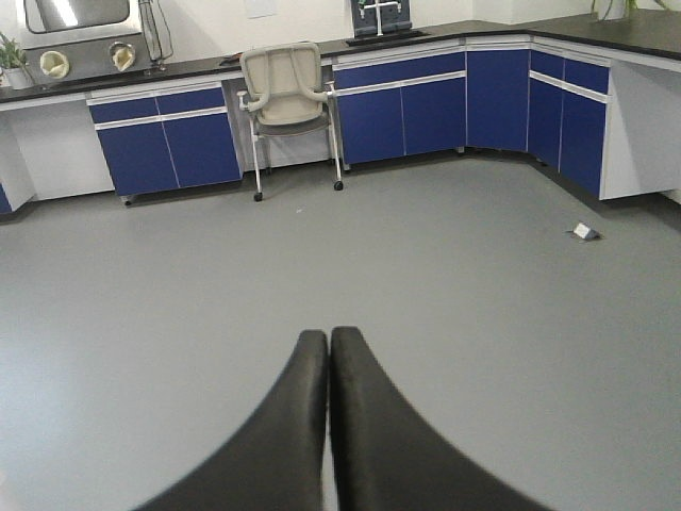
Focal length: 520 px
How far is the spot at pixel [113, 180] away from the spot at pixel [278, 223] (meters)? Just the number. 1.182
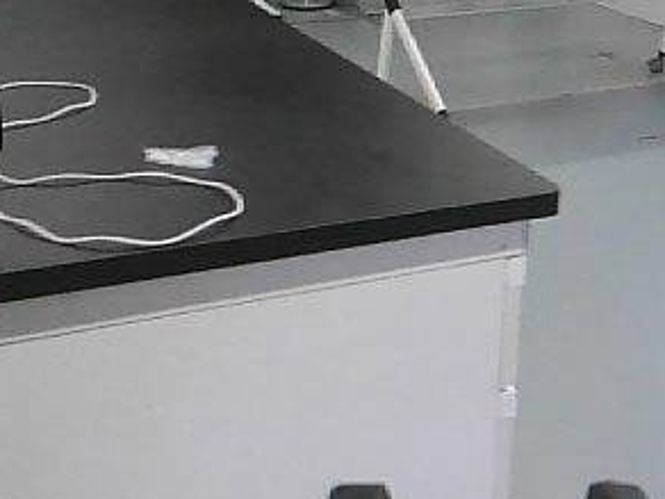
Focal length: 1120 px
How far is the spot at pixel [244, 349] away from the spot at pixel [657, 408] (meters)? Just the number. 1.357
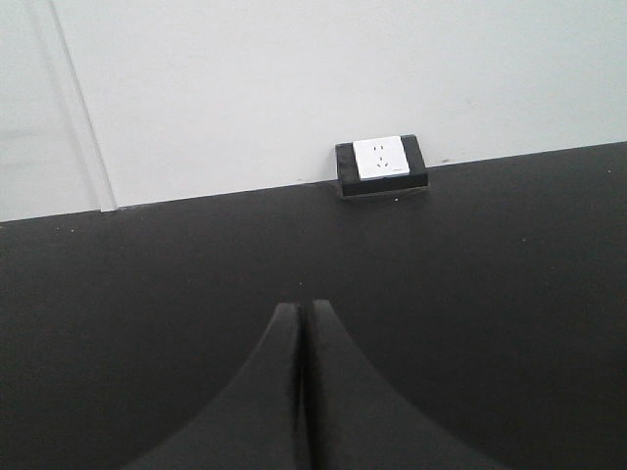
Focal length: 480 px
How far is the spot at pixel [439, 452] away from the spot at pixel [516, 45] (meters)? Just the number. 0.873
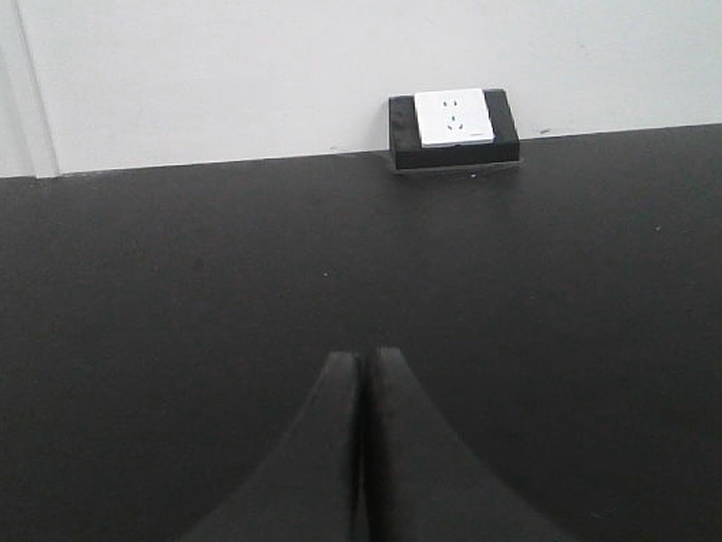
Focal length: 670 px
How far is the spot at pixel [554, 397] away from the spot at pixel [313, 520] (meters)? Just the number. 0.350
